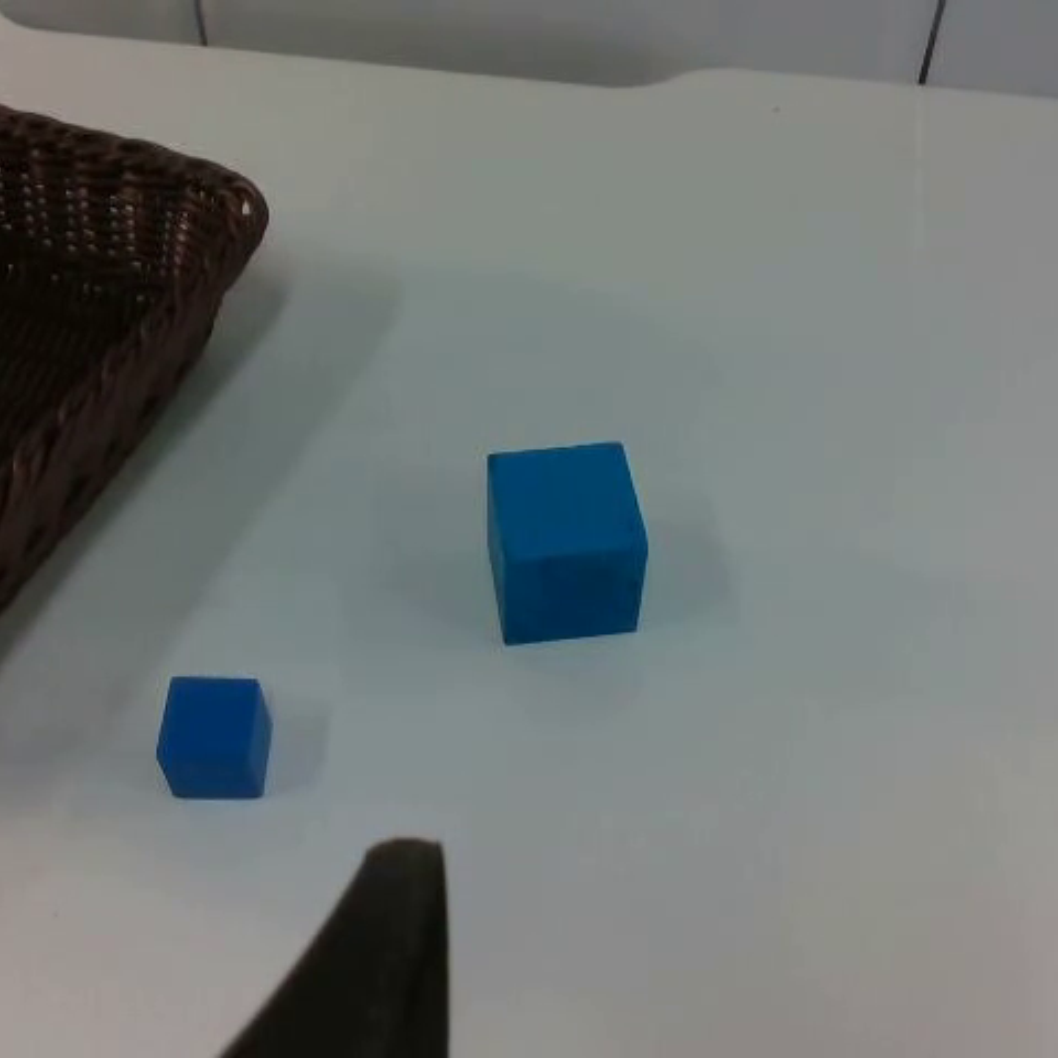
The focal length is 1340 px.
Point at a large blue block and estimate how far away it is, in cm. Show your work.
Location: (567, 543)
Endpoints: (558, 449), (577, 637)
Size in the image = sqrt((577 - 558)^2 + (637 - 449)^2) = 189 px
Real size ≈ 6.8 cm
Depth = focal length * real size / size in the image = 1340 * 6.8 / 189 = 48.2 cm
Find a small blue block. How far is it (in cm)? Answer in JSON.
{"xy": [214, 737], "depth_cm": 42.4}
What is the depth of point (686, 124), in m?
0.704
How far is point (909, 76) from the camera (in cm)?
72.4
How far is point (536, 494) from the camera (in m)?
0.462
